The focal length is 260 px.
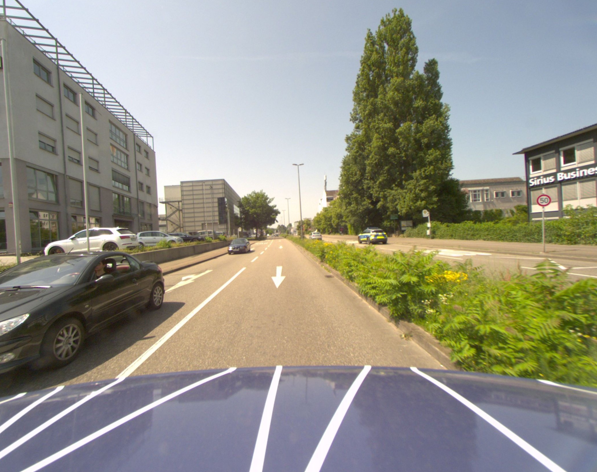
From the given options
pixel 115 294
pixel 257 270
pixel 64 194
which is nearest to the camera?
pixel 115 294

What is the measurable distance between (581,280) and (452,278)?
5.34 m

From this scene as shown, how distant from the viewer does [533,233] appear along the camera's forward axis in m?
18.4

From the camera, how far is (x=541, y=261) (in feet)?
40.9

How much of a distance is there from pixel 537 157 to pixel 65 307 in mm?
42342

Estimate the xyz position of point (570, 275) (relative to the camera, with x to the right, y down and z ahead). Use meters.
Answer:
(8.70, 1.26, 9.15)

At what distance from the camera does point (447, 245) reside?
2133 centimetres

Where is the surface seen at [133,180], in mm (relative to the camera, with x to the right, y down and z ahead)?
(-23273, -7756, 35074)

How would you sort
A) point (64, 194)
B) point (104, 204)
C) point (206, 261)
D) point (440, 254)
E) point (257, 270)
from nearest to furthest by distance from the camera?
point (257, 270) < point (440, 254) < point (206, 261) < point (64, 194) < point (104, 204)

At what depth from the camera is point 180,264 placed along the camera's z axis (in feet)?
51.6

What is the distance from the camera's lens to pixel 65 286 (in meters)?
3.69

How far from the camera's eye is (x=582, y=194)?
90.4 ft

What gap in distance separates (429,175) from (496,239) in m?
16.4

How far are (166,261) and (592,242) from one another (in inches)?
958

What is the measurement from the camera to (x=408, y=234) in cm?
3451

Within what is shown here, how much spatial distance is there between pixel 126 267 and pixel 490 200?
72.5m

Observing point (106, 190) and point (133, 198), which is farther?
point (133, 198)

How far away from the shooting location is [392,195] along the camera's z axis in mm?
35759

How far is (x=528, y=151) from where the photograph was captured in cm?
3234

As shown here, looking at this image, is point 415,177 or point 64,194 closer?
point 64,194

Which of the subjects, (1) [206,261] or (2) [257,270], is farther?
(1) [206,261]

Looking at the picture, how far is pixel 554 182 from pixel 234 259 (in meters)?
34.3

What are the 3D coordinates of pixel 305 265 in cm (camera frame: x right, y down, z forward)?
(29, 147, 1324)
